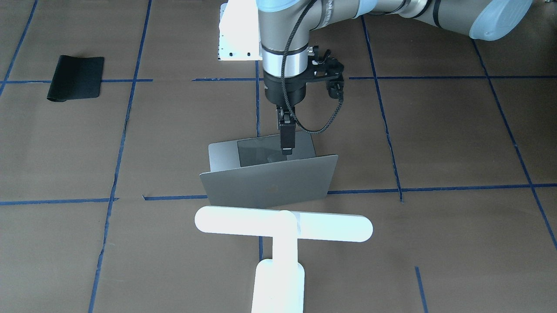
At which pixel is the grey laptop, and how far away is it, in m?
(279, 170), 0.664 m
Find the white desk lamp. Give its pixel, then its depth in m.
(279, 283), 0.422 m
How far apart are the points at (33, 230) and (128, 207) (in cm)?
23.5
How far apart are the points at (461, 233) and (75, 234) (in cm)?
101.8
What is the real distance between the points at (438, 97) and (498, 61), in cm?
29.4
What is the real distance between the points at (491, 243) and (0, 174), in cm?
134.6
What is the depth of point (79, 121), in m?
0.902
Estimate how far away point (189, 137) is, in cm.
89.7
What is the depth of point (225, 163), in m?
0.854
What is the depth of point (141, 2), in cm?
112.1
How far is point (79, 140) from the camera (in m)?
0.878
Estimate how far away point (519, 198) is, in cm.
87.1
